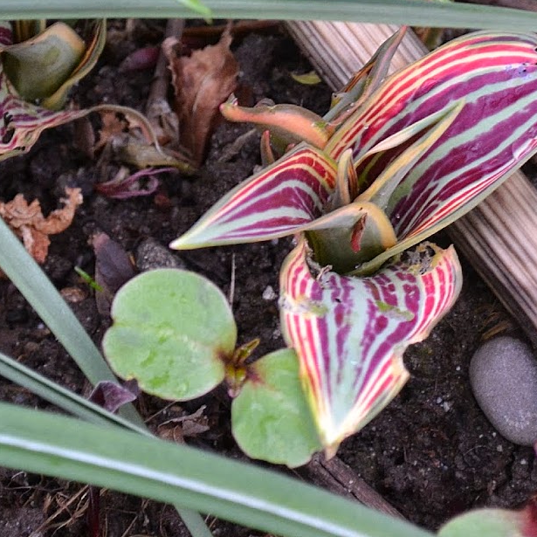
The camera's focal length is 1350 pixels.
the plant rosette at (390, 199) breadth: 2.4 inches
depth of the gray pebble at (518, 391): 9.1 inches
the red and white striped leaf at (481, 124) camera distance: 8.6 inches
